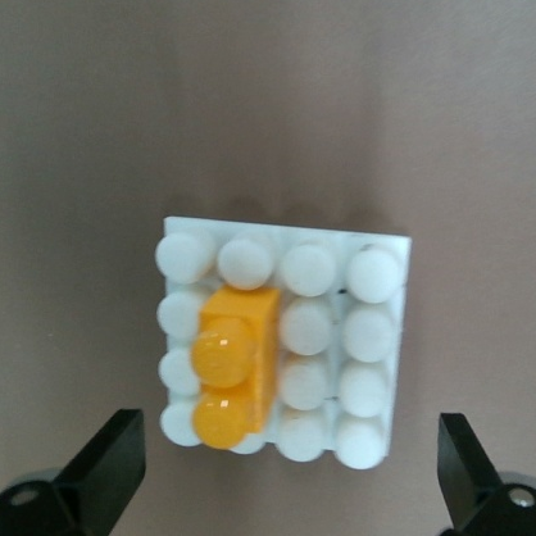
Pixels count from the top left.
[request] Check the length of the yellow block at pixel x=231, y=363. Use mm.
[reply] ~73 millimeters.
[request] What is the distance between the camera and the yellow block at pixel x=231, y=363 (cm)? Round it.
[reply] ~21 centimeters.
